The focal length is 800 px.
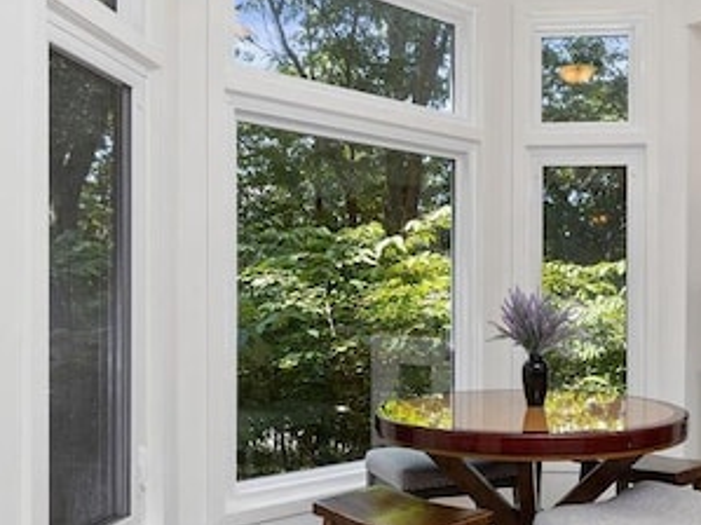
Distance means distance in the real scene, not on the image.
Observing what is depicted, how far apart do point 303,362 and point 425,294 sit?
70cm

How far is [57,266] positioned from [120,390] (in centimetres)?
51

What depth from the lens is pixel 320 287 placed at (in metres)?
3.43

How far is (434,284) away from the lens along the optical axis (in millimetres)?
3775

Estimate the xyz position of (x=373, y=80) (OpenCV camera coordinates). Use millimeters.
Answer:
(121, -788, 3582)

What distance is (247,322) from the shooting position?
127 inches

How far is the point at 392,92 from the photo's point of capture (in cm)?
363

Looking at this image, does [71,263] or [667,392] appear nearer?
[71,263]

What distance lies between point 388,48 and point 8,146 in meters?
1.97

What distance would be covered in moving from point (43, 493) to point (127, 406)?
2.04 ft

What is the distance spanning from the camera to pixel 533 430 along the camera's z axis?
199 centimetres

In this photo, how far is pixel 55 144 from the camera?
2.42m

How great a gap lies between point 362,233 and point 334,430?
86 cm

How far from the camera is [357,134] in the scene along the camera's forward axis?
351 cm

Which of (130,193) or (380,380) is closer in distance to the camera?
(130,193)

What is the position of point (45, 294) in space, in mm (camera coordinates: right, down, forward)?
(-751, 88, 2206)

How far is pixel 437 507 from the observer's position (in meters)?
2.05

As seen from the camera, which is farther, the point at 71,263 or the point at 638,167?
the point at 638,167

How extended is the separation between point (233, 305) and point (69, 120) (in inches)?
35.8

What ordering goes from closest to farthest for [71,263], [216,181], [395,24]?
[71,263], [216,181], [395,24]

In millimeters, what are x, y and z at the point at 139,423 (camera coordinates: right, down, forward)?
(-675, 537, 2776)

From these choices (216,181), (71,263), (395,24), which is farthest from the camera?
(395,24)

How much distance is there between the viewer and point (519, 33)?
3897 mm
